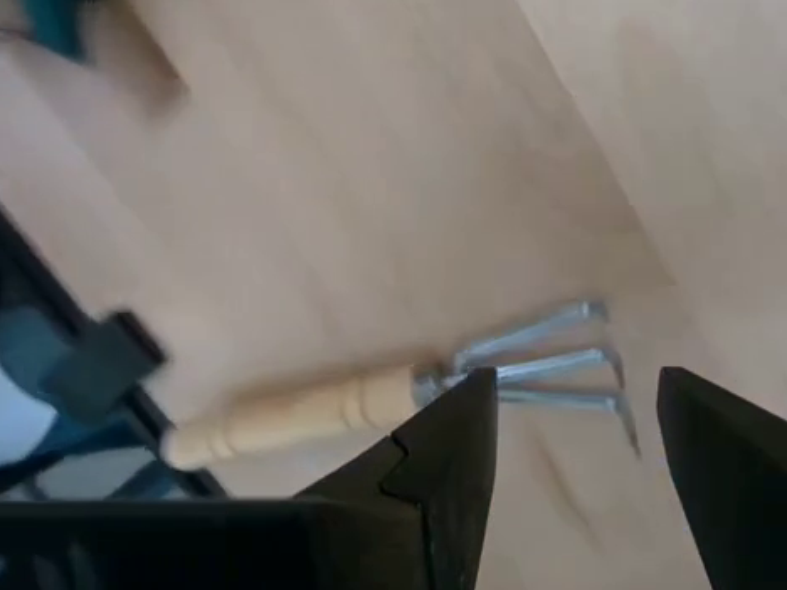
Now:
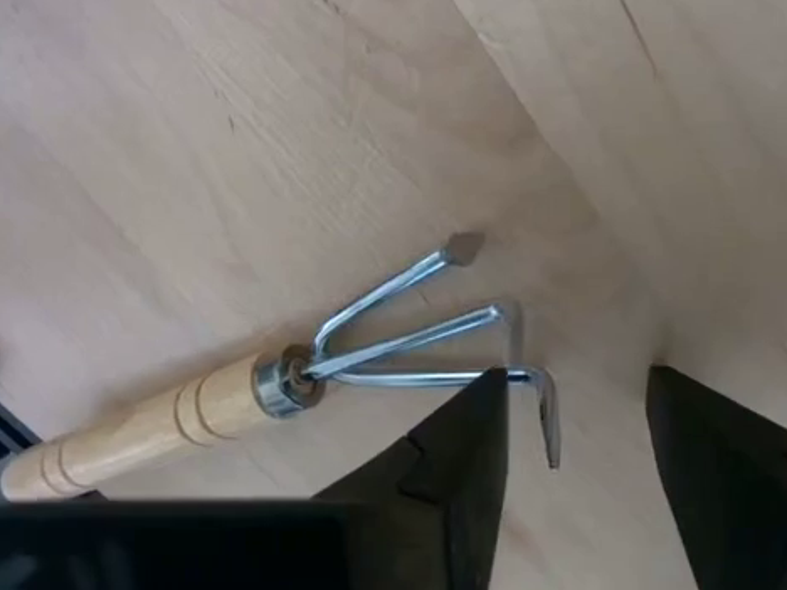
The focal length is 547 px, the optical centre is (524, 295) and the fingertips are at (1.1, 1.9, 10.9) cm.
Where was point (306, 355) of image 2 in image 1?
[444, 369]
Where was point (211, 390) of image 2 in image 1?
[372, 389]
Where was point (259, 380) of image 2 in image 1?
[416, 384]
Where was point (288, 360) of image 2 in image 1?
[436, 371]
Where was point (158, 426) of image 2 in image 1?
[323, 412]
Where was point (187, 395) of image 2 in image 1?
[351, 393]
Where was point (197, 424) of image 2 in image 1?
[357, 413]
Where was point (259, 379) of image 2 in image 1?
[416, 383]
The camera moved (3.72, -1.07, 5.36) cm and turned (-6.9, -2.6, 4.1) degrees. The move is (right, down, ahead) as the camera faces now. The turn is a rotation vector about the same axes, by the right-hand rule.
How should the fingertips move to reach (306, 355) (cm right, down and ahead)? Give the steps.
Match in image 1: (444, 369)
Lens distortion: small
Without the rotation = (444, 369) rotated by (6.9, 2.6, -4.1) degrees = (473, 307)
Parallax in x = 473 - 306 = 167 px
Pixels from centre = 473 - 524 = -51 px
Depth = (focal length * move right - pixels from centre * move ahead) / parallax = (547 * 3.72 - (-51) * 5.36) / 167 = (2034.84 - (-273.36)) / 167 = 2308.2 / 167 = 13.8 cm
Right of the camera = (x - centre x) * depth / focal length = (306 - 524) * 13.8 / 547 = -5.5 cm
Down from the camera = (y - centre y) * depth / focal length = (355 - 295) * 13.8 / 547 = 1.5 cm
From the fingertips = (right, down, depth) - fingertips = (-5.5, 1.5, 13.8) - (1.1, 1.9, 10.9) = (-6.6, -0.4, 2.9) cm
Would closing now pinch that exact spot? no
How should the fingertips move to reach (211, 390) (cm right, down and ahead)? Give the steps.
Match in image 1: (372, 389)
Lens distortion: small
Without the rotation = (372, 389) rotated by (6.9, 2.6, -4.1) degrees = (405, 331)
Parallax in x = 405 - 211 = 194 px
Pixels from centre = 405 - 524 = -119 px
Depth = (focal length * move right - pixels from centre * move ahead) / parallax = (547 * 3.72 - (-119) * 5.36) / 194 = (2034.84 - (-637.84)) / 194 = 2672.68 / 194 = 13.8 cm
Right of the camera = (x - centre x) * depth / focal length = (211 - 524) * 13.8 / 547 = -7.9 cm
Down from the camera = (y - centre y) * depth / focal length = (390 - 295) * 13.8 / 547 = 2.4 cm
From the fingertips = (right, down, depth) - fingertips = (-7.9, 2.4, 13.8) - (1.1, 1.9, 10.9) = (-9.0, 0.5, 2.9) cm
Would closing now pinch that exact spot? no
